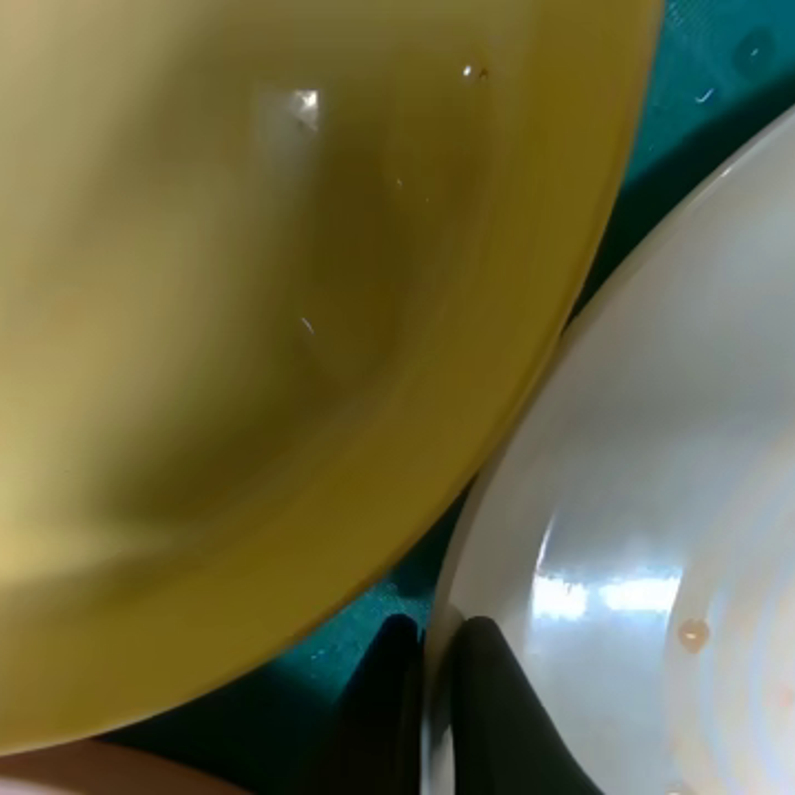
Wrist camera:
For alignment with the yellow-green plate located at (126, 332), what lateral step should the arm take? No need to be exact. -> left by 0.04 m
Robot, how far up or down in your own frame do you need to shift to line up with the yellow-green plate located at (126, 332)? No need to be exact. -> up by 0.04 m
